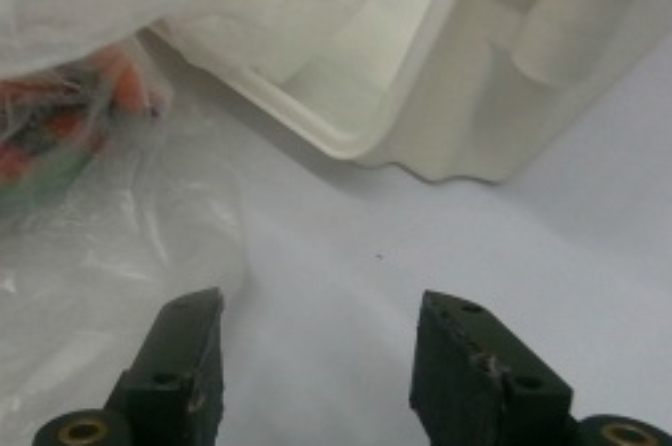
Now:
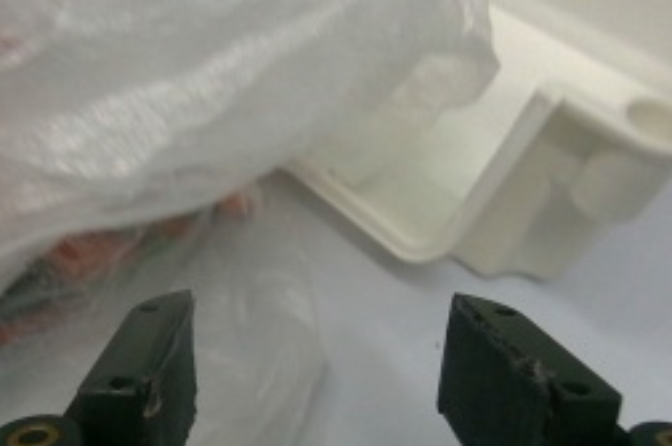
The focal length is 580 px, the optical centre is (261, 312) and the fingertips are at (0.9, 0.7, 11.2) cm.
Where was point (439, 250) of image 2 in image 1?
[371, 143]
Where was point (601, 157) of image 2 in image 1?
[544, 2]
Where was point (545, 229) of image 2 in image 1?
[491, 115]
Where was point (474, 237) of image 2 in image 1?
[413, 132]
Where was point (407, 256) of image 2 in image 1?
[338, 153]
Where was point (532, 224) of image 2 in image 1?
[475, 109]
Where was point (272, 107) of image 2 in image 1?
out of view
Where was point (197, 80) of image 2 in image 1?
out of view
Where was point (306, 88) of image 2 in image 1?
out of view
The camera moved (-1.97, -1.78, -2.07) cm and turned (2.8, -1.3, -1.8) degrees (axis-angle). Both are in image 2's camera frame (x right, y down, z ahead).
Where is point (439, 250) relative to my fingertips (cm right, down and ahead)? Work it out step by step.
In image 1: (371, 143)
Lens distortion: small
With the camera's turn undone = (371, 143) rotated by (-2.8, 1.3, 1.8) degrees = (388, 176)
Shift in y = 176 - 250 = -74 px
Pixels from centre = 176 - 312 = -136 px
Depth = (focal length × move down - pixels from centre × move ahead) / shift = (580 × (-1.78) - (-136) × (-2.07)) / (-74) = (-1032.4 - 281.52) / (-74) = -1313.92 / (-74) = 17.8 cm
Right of the camera = (x - centre x) × depth / focal length = (439 - 261) × 17.8 / 580 = 5.5 cm
Down from the camera = (y - centre y) × depth / focal length = (250 - 312) × 17.8 / 580 = -1.9 cm
From the fingertips = (right, down, depth) - fingertips = (5.5, -1.9, 17.8) - (0.9, 0.7, 11.2) = (4.6, -2.6, 6.6) cm
Is that point where the fingertips would close? no
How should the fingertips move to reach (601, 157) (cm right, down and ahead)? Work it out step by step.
In image 1: (544, 2)
Lens distortion: small
With the camera's turn undone = (544, 2) rotated by (-2.8, 1.3, 1.8) degrees = (562, 43)
Shift in y = 43 - 157 = -114 px
Pixels from centre = 43 - 312 = -269 px
Depth = (focal length × move down - pixels from centre × move ahead) / shift = (580 × (-1.78) - (-269) × (-2.07)) / (-114) = (-1032.4 - 556.83) / (-114) = -1589.23 / (-114) = 13.9 cm
Right of the camera = (x - centre x) × depth / focal length = (601 - 261) × 13.9 / 580 = 8.1 cm
Down from the camera = (y - centre y) × depth / focal length = (157 - 312) × 13.9 / 580 = -3.7 cm
From the fingertips = (right, down, depth) - fingertips = (8.1, -3.7, 13.9) - (0.9, 0.7, 11.2) = (7.2, -4.4, 2.7) cm
Is that point where the fingertips would close? no
